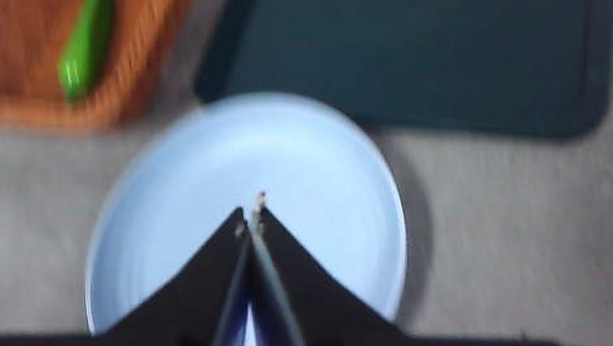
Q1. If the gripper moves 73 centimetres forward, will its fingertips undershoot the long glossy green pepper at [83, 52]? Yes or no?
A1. No.

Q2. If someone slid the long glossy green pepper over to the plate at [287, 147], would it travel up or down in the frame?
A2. Down.

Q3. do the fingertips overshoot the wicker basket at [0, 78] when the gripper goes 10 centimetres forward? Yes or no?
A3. No.

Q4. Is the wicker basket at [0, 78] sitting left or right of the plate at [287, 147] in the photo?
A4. Left.

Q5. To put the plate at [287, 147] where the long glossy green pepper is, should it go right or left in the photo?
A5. Left.

